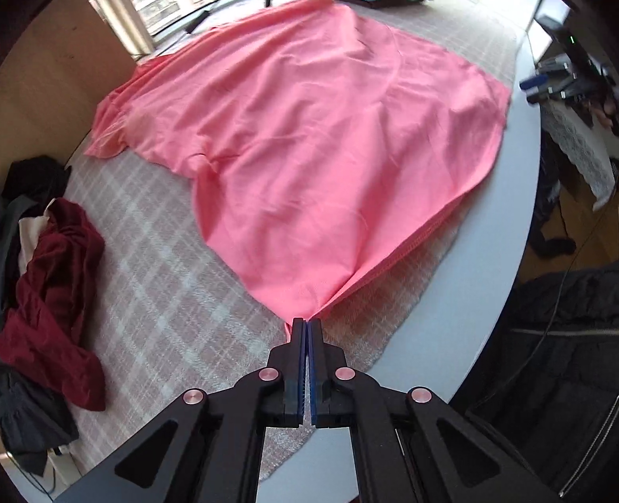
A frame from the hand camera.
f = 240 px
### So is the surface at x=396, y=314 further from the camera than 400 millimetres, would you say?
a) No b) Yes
a)

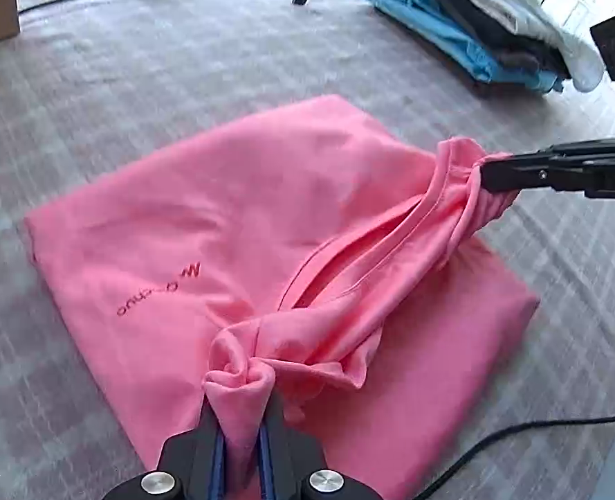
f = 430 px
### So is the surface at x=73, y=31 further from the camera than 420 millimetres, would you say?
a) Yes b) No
b)

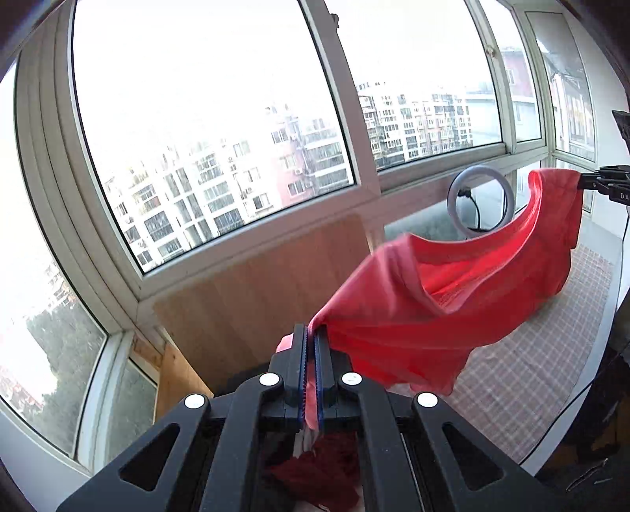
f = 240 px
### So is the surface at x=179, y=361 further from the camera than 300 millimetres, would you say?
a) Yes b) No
a)

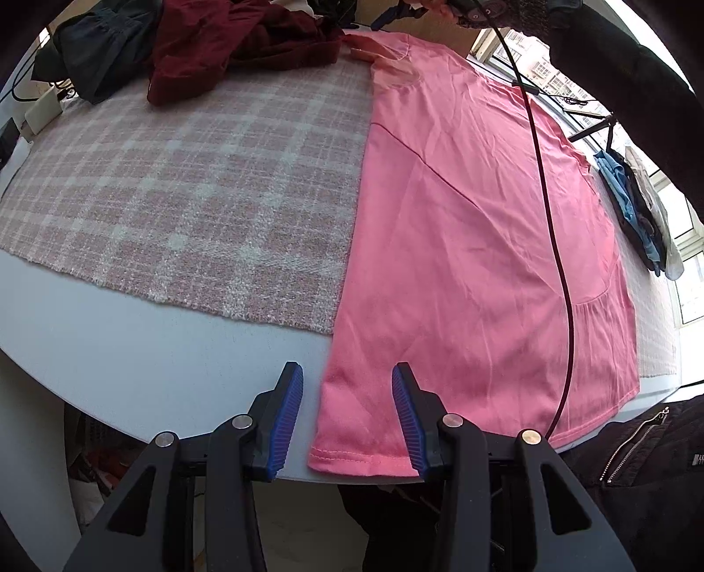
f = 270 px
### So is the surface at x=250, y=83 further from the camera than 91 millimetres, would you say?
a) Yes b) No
a)

